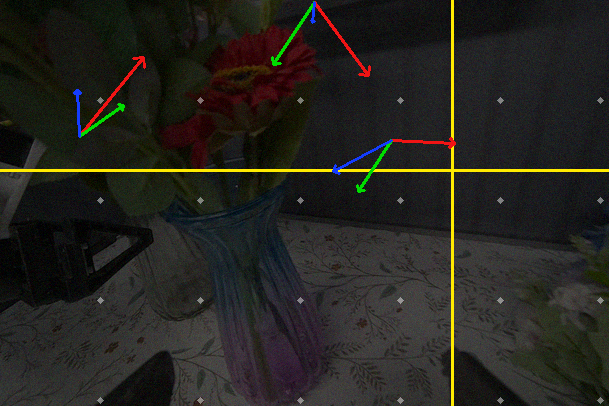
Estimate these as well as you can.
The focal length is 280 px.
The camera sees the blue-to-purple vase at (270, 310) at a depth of 23.5 cm.
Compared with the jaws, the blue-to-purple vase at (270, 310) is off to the left.
